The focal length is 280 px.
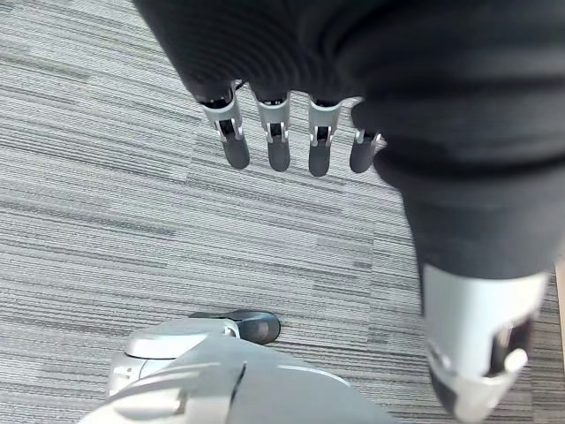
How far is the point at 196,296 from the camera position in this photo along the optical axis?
1.757 feet

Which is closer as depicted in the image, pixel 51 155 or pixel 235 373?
pixel 235 373

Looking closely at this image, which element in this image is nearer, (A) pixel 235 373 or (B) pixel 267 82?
(B) pixel 267 82

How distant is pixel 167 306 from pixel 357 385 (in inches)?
15.80

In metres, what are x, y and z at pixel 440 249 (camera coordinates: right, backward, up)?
(0.034, -0.062, -0.005)

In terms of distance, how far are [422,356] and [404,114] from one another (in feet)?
2.206

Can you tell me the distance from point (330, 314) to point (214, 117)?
51.9 cm

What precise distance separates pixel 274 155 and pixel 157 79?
0.580 metres

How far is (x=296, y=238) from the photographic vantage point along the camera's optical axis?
1.963ft

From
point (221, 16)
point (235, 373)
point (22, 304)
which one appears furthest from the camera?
point (22, 304)

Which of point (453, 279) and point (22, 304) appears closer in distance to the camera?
point (453, 279)

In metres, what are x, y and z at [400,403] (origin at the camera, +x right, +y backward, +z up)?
(0.225, -0.558, -0.353)

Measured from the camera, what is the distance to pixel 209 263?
0.553 meters

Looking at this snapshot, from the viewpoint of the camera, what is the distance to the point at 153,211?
55.1 cm

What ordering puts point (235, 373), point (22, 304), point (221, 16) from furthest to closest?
point (22, 304), point (235, 373), point (221, 16)

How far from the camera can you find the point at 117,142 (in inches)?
22.20

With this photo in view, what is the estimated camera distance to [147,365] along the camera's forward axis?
306 millimetres

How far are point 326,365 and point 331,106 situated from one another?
533 mm

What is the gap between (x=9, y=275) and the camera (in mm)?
484

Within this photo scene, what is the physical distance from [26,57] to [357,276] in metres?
0.831

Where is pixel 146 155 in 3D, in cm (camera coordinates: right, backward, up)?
(-29.1, -57.0, 14.8)

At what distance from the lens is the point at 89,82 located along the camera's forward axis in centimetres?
57.8

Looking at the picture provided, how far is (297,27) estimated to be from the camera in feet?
0.199
